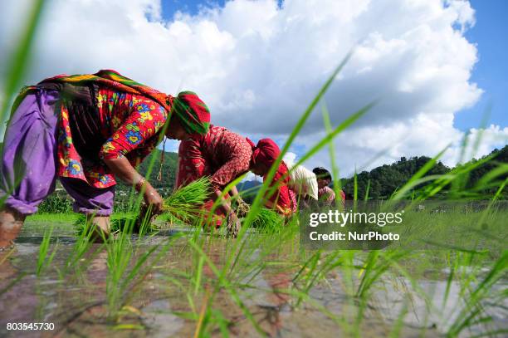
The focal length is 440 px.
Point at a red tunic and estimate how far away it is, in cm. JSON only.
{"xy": [213, 157], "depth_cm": 281.7}
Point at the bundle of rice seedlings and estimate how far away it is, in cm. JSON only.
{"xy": [187, 202], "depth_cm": 223.2}
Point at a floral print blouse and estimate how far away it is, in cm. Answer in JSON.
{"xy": [118, 132], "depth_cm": 175.0}
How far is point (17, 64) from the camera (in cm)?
68.2
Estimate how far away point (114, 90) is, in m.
1.85
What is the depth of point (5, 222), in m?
1.58
